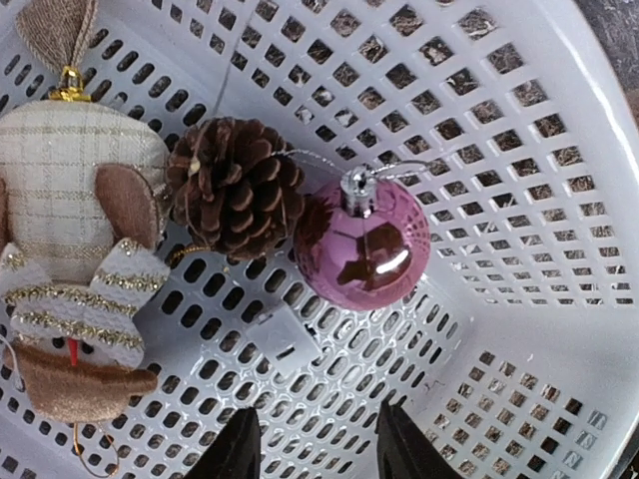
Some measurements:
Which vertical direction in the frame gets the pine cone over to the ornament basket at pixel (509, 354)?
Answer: down
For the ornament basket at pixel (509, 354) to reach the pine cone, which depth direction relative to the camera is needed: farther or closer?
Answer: closer
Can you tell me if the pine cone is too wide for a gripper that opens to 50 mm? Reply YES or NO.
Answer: NO
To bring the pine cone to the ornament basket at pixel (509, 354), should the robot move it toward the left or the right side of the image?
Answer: right
